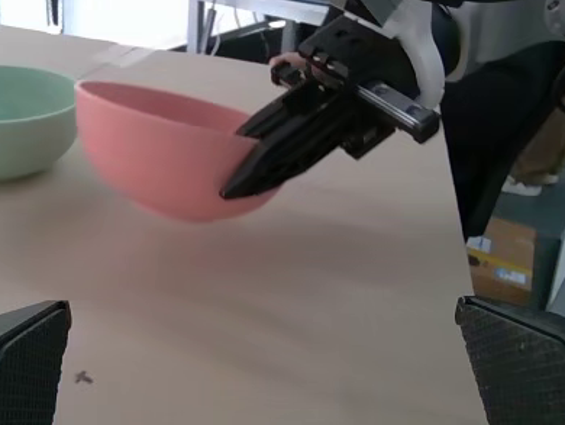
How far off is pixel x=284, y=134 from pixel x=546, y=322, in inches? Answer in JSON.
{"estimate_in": 9.7}

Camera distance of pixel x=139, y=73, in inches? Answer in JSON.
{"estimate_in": 27.8}

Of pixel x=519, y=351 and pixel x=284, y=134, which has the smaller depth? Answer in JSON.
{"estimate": "pixel x=519, y=351"}

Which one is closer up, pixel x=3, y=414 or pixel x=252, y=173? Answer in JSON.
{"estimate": "pixel x=3, y=414"}

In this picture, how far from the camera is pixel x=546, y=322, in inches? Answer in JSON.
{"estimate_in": 3.3}

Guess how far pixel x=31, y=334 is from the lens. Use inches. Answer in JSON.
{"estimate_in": 3.2}

